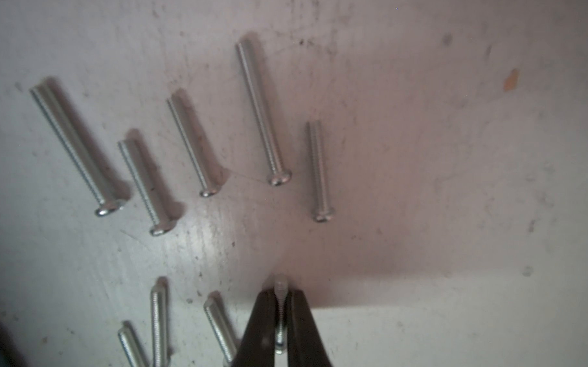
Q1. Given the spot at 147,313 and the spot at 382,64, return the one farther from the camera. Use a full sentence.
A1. Of the spot at 147,313 and the spot at 382,64, the one farther from the camera is the spot at 147,313.

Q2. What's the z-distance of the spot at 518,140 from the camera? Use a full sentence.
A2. The distance between the lens and the spot at 518,140 is 8.0 cm.

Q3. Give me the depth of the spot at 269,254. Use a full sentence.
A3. From the lens, the spot at 269,254 is about 9.0 cm away.

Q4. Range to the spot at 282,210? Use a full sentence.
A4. The spot at 282,210 has a depth from the camera of 8.4 cm.

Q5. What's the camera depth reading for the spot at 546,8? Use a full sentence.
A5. From the viewpoint of this photo, the spot at 546,8 is 6.8 cm away.

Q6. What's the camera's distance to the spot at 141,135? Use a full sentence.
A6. The depth of the spot at 141,135 is 7.3 cm.

